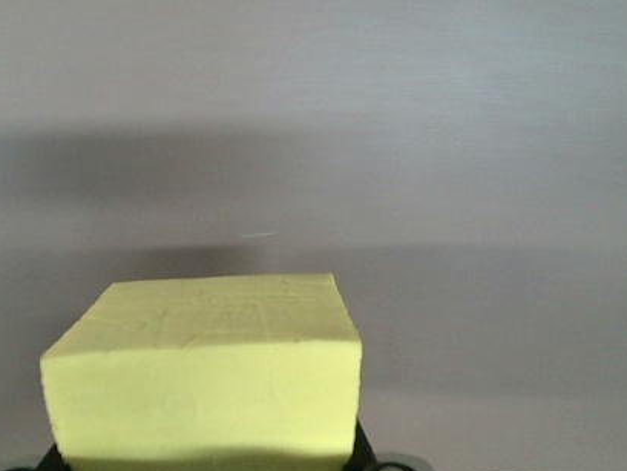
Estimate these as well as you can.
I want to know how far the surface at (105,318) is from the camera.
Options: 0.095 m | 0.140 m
0.140 m
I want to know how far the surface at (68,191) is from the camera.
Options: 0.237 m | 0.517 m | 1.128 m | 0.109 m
0.237 m
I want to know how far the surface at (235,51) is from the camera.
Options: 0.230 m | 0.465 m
0.230 m
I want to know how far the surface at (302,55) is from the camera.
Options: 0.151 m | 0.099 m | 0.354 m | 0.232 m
0.232 m
